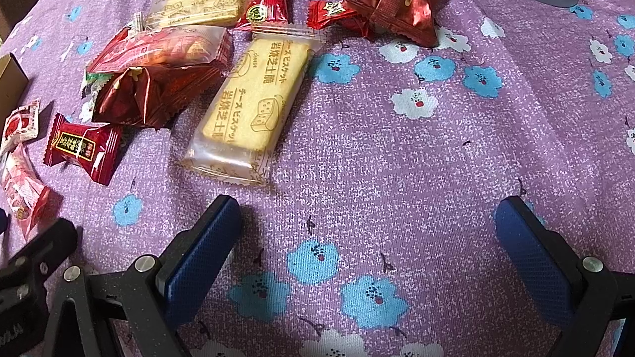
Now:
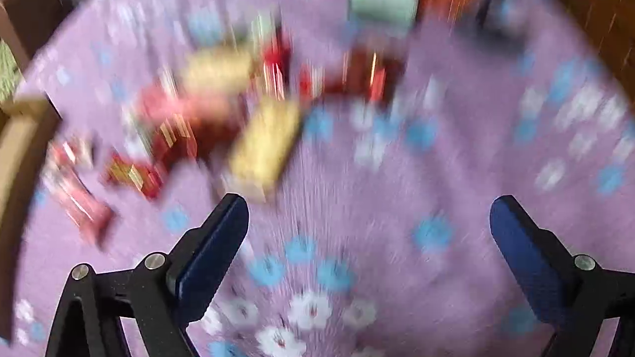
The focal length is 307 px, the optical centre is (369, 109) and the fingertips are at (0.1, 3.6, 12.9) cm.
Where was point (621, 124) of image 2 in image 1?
out of view
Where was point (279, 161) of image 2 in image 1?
[276, 124]
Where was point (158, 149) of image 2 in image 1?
[111, 111]
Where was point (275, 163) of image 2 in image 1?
[270, 127]
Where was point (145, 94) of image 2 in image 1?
[108, 48]
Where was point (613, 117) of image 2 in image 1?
out of view
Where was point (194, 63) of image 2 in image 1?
[170, 4]
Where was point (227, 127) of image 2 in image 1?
[204, 80]
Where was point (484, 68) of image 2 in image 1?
[538, 15]
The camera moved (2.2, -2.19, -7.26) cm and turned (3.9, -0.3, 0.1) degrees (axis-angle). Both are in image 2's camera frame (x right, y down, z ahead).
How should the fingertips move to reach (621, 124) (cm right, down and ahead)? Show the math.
Same point in image 1: out of view, so can't triangulate
Depth by eye ≈ 21.6 cm
Right of the camera ≈ 23.8 cm
Down from the camera ≈ 1.4 cm
Offset = (right, down, depth) − fingertips = (23.8, 1.4, 21.6) − (0.1, 3.6, 12.9) = (23.7, -2.2, 8.7) cm
Would closing now pinch that exact spot? no
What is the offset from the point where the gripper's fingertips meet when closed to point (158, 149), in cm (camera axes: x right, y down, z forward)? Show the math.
Same point in image 1: (111, 111)
Lens distortion: too large to triangulate
Depth by eye ≈ 19.1 cm
Right of the camera ≈ -15.9 cm
Down from the camera ≈ 3.0 cm
Offset = (right, down, depth) − fingertips = (-15.9, 3.0, 19.1) − (0.1, 3.6, 12.9) = (-16.0, -0.6, 6.2) cm
Would closing now pinch that exact spot? no
